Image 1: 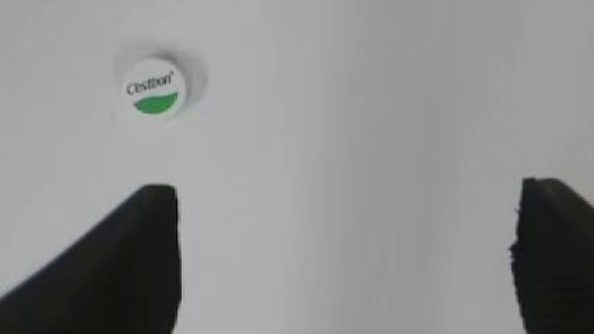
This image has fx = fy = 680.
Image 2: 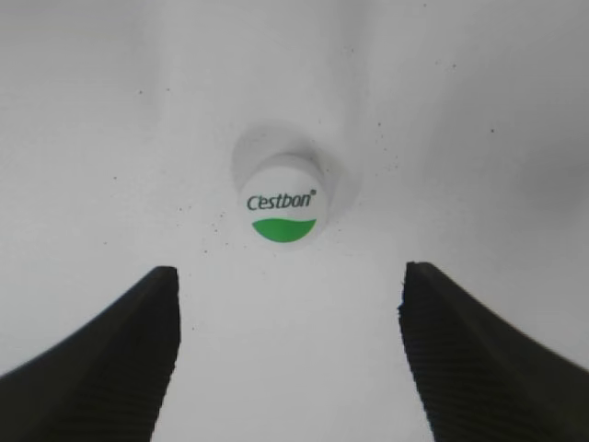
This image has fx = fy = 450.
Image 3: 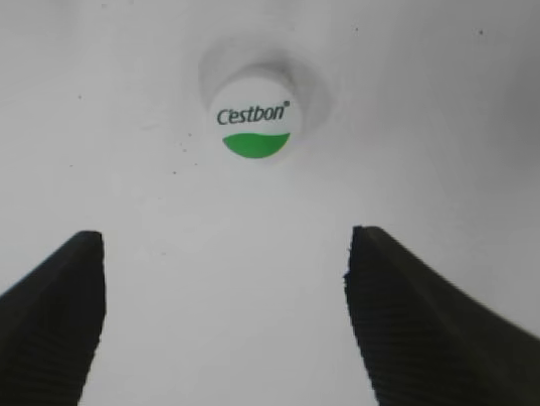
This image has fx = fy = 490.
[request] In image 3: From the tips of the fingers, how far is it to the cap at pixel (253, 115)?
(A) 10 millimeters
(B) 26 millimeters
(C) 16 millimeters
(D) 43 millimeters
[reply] D
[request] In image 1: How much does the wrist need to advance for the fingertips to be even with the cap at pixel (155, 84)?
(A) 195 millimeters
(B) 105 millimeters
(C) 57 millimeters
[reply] A
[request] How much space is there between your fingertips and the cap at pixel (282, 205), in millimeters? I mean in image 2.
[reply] 27 millimeters.
